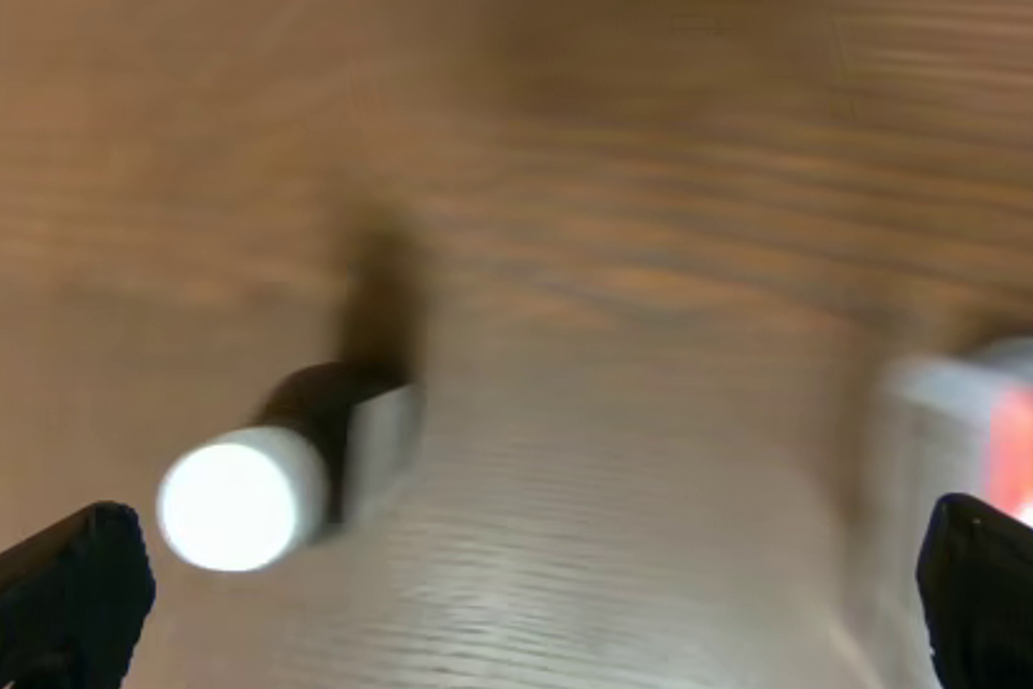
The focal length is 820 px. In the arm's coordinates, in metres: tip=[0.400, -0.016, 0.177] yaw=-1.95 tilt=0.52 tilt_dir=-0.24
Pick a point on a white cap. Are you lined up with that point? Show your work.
White cap: at (242, 494)
Going straight down, the gripper lands at: (553, 383)
Error right in the image ≈ -0.065 m
Error up in the image ≈ -0.014 m
Image right, in the arm's axes = (cos(yaw), sin(yaw)) = (cos(-1.95), sin(-1.95)) = (-0.370, -0.929)
Image up, in the arm's axes = (-sin(yaw), cos(yaw)) = (0.929, -0.370)
Move = error right × image right + error up × image up = -0.065 × (-0.370, -0.929) + (-0.014) × (0.929, -0.370) = (0.011, 0.066) m
New position = tip + move = (0.400, -0.016) + (0.011, 0.066) = (0.411, 0.050) m
Length of the move = √(0.011² + 0.066²) = 0.067 m
Lined up (within 0.02 m)? 0.067 ≥ 0.02, so no
